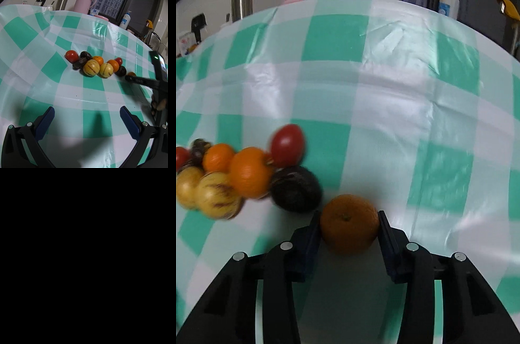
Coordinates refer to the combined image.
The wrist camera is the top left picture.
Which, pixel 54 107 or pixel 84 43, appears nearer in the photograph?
pixel 54 107

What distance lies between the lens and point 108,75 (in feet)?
0.733

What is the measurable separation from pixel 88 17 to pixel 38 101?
1.055ft

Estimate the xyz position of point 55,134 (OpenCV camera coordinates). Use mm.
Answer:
(-46, 80, 103)

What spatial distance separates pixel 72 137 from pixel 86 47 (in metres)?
0.261

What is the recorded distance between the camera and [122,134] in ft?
0.409

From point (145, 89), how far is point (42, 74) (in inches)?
14.92

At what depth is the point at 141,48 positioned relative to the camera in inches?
11.61

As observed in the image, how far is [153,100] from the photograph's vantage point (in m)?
0.163

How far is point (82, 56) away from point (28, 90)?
0.175 metres

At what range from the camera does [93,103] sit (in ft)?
0.544

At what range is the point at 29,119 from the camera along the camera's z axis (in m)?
0.103

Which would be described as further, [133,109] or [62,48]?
[62,48]

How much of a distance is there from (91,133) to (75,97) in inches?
3.11

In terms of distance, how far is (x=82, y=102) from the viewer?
0.160 metres

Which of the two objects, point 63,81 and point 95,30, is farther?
point 95,30

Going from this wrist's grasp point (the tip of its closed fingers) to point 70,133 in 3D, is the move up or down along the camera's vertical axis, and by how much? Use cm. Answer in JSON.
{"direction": "down", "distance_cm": 4.4}

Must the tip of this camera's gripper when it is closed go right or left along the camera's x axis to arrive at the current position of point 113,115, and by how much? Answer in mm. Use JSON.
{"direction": "right", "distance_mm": 58}

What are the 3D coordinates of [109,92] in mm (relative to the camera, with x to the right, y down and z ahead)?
(68, 23, 202)

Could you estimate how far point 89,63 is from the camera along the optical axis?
0.661 feet

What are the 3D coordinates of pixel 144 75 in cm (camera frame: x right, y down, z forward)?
(30.1, -4.5, 30.9)

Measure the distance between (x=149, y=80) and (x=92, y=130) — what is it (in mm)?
174

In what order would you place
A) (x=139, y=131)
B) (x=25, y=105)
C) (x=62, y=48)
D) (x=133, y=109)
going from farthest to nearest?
(x=62, y=48)
(x=133, y=109)
(x=25, y=105)
(x=139, y=131)

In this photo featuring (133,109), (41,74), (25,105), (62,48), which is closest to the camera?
(25,105)

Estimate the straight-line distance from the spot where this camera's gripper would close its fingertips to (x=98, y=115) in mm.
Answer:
39

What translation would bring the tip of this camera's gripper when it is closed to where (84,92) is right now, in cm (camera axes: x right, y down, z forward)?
(-0.5, -1.6, 5.0)

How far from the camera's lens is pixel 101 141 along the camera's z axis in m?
0.110
